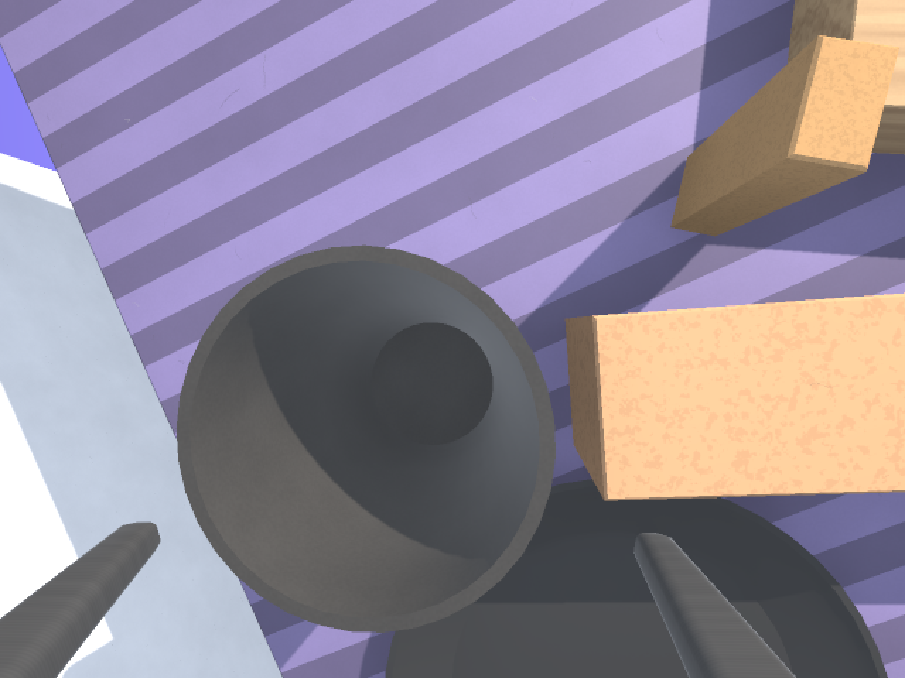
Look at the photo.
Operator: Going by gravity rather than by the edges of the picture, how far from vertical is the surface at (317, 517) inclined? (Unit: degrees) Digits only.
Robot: 7
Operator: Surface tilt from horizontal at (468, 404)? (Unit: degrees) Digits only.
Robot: 0
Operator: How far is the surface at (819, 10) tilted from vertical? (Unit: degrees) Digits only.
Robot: 0
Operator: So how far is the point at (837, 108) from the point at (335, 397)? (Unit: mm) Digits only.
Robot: 151
